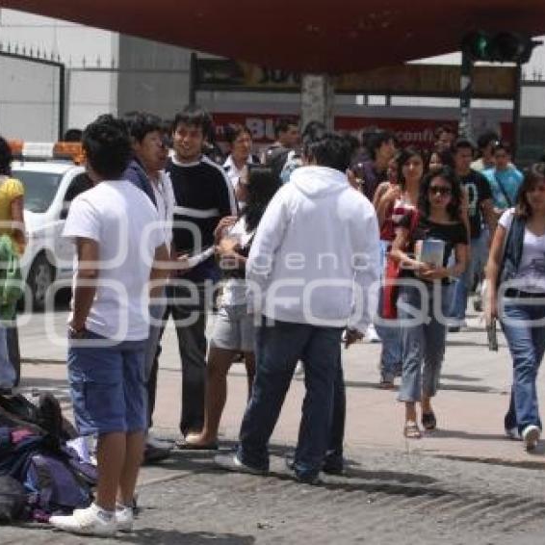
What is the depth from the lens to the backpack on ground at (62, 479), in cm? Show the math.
Edges: (24, 485), (91, 486)
Actual size parallel to the image plane: about 31.4 cm
Size in the image = sqrt((91 - 24)^2 + (486 - 485)^2) = 67 px
Focal length: about 1730 px
Distance = focal length * actual size / size in the image = 1730 * 31.4 / 67 = 810.8 cm
